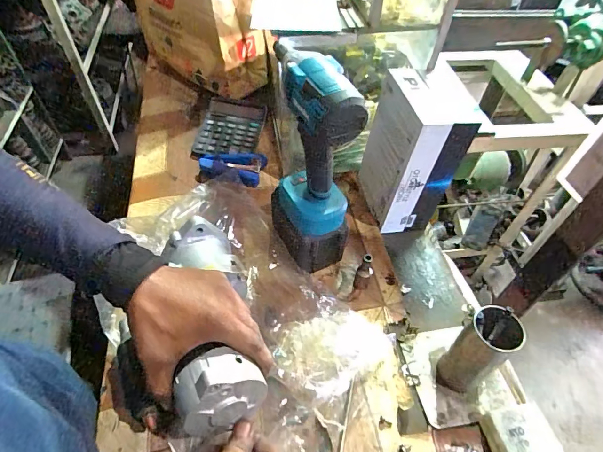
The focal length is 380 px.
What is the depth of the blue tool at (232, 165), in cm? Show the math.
Edge pixels: (198, 162), (267, 164)
Actual span across the view ≈ 12.5 cm
Apparent span = √((267 − 198)² + (164 − 162)²) = 69 px
Depth = focal length × actual span / apparent span = 380 × 12.5 / 69 = 68.8 cm
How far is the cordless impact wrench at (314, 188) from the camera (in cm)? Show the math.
Edge pixels: (317, 51), (312, 272)
Actual span across the view ≈ 27.6 cm
Apparent span = √((317 − 312)² + (272 − 51)²) = 221 px
Depth = focal length × actual span / apparent span = 380 × 27.6 / 221 = 47.5 cm
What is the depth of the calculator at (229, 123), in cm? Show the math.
Edge pixels: (198, 128), (263, 128)
Actual span across the view ≈ 12.7 cm
Apparent span = 263 − 198 = 65 px
Depth = focal length × actual span / apparent span = 380 × 12.7 / 65 = 74.2 cm
